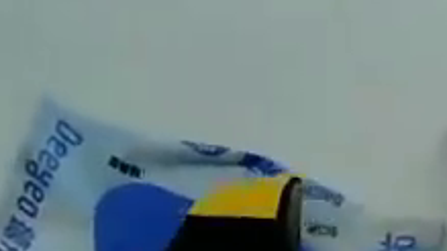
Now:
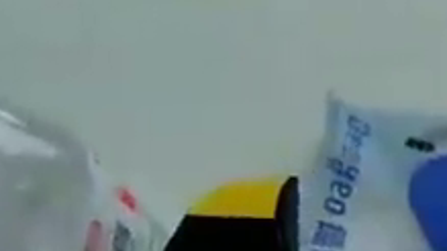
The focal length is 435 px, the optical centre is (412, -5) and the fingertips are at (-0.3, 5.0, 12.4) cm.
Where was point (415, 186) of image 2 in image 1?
[100, 207]
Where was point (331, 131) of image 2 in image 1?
[35, 133]
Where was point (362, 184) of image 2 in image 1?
[53, 193]
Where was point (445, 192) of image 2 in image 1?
[126, 220]
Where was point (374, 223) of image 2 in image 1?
[58, 234]
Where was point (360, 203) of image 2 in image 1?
[49, 210]
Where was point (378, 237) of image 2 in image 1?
[59, 248]
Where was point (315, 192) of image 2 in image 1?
[11, 190]
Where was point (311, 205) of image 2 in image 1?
[7, 202]
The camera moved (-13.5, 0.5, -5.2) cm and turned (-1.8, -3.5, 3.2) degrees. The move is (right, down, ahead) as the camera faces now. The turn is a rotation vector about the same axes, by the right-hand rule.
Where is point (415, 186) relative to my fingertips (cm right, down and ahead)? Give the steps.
Match in image 1: (100, 207)
Lens distortion: too large to triangulate
Depth ~ 21.3 cm
Right of the camera ~ 0.1 cm
Down from the camera ~ 10.0 cm
Offset = (right, down, depth) - fingertips = (0.1, 10.0, 21.3) - (-0.3, 5.0, 12.4) = (0.4, 5.0, 8.9) cm
Between the fingers? no
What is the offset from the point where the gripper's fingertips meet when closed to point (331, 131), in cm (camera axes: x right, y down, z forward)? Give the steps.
Match in image 1: (35, 133)
Lens distortion: too large to triangulate
Depth ~ 21.3 cm
Right of the camera ~ -4.2 cm
Down from the camera ~ 7.0 cm
Offset = (right, down, depth) - fingertips = (-4.2, 7.0, 21.3) - (-0.3, 5.0, 12.4) = (-3.9, 2.0, 8.9) cm
Between the fingers? no
